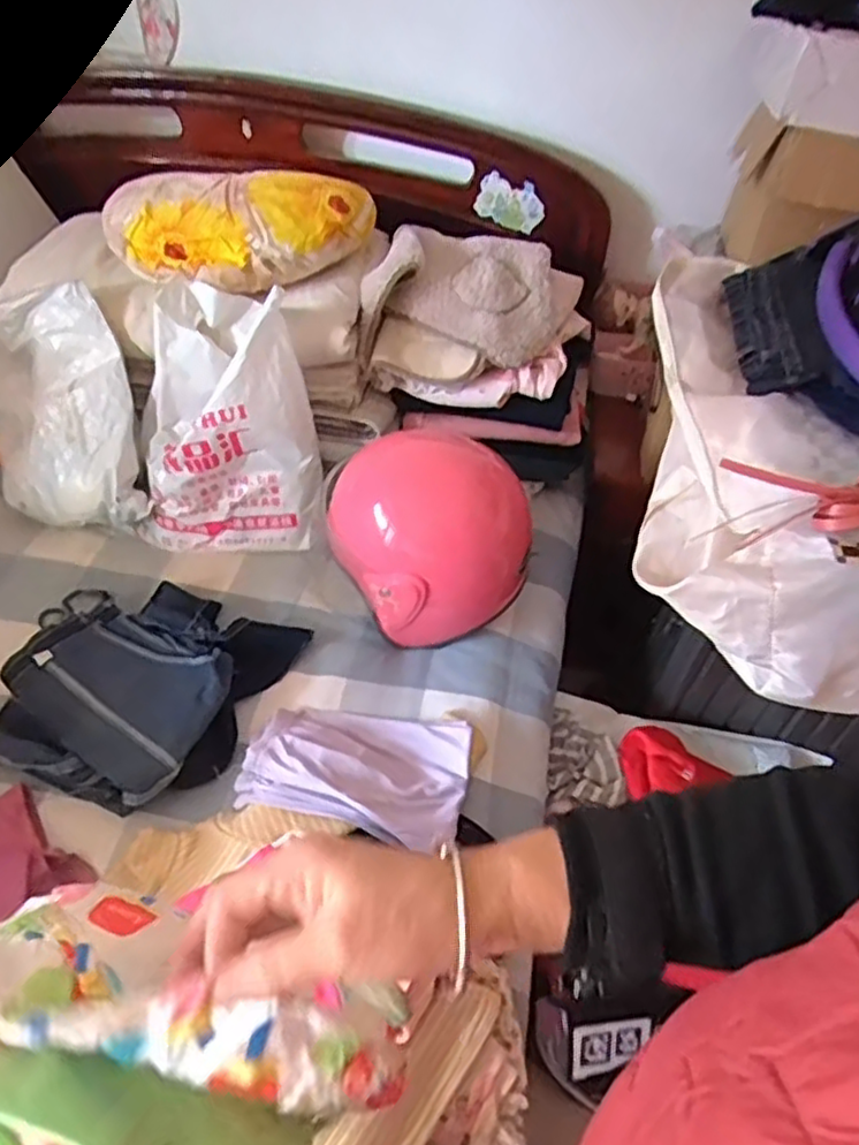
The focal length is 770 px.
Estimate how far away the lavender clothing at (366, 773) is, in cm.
84.5
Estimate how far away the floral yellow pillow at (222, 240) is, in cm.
103.0
